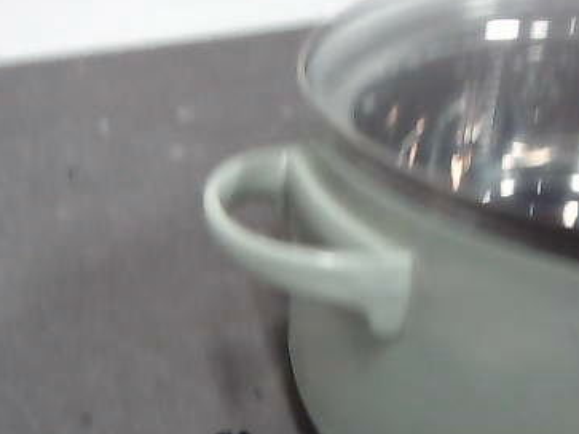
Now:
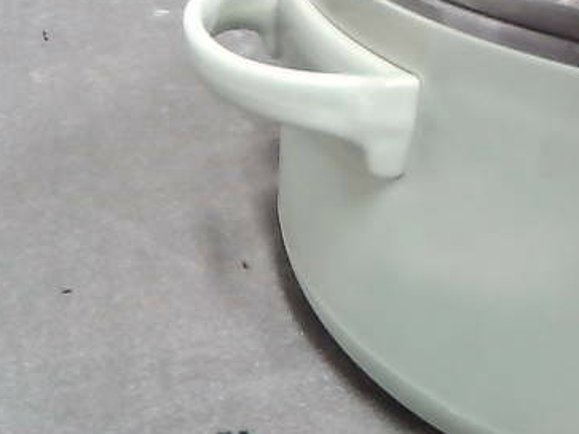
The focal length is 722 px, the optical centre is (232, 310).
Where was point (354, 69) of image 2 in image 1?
[354, 247]
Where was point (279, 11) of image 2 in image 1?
[287, 189]
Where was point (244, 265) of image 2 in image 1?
[257, 394]
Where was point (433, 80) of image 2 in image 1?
[423, 260]
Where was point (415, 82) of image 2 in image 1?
[408, 262]
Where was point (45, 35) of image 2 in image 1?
[71, 174]
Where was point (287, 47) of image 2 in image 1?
[294, 219]
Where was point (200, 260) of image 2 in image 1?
[214, 391]
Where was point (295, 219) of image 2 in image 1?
[304, 360]
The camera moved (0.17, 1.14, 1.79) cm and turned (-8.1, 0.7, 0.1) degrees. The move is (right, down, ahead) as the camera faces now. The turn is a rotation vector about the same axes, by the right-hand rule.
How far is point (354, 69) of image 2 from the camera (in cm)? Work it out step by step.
Match in image 1: (354, 247)
Lens distortion: small
Corrected for the turn = (354, 247) rotated by (8.1, -0.7, -0.1) degrees = (347, 142)
Disparity in y = 142 − 69 = 73 px
Pixels from centre = 142 − 310 = -168 px
Depth = (focal length × move down − pixels from centre × move ahead) / disparity = (722 × 1.14 − (-168) × 1.79) / 73 = (823.08 − (-300.72)) / 73 = 1123.8 / 73 = 15.4 cm
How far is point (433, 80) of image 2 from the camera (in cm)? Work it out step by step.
Match in image 1: (423, 260)
Lens distortion: small
Corrected for the turn = (423, 260) rotated by (8.1, -0.7, -0.1) degrees = (417, 156)
Disparity in y = 156 − 80 = 76 px
Pixels from centre = 156 − 310 = -154 px
Depth = (focal length × move down − pixels from centre × move ahead) / disparity = (722 × 1.14 − (-154) × 1.79) / 76 = (823.08 − (-275.66)) / 76 = 1098.74 / 76 = 14.5 cm
